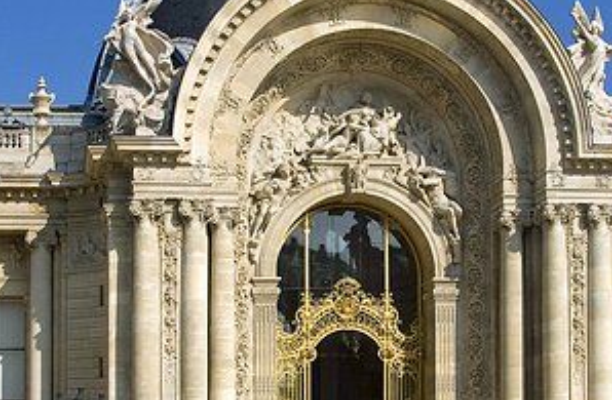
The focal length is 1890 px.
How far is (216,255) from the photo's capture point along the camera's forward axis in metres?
47.0

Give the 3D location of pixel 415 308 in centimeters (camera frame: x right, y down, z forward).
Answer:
(292, 289, 5010)

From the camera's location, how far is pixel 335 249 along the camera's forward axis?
49.8m

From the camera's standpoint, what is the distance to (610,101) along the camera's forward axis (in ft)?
159

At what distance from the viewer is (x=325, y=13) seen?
48.1 m

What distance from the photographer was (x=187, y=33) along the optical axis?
51954 millimetres

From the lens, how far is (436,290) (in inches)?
1932

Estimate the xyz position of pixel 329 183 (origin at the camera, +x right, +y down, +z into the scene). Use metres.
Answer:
(0.61, -0.43, 49.06)

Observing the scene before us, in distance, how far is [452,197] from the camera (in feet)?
163

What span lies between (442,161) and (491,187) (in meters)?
1.64

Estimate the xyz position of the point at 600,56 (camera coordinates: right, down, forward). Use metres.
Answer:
(7.56, -3.69, 48.37)

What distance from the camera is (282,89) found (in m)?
49.0

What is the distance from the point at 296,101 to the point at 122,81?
4697 millimetres

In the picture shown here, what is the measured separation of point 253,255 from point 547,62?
896 cm

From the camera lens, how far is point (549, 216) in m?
47.6

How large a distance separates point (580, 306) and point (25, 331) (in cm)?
1463

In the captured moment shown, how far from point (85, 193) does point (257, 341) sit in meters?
5.95

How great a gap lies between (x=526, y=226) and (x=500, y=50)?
4575 mm
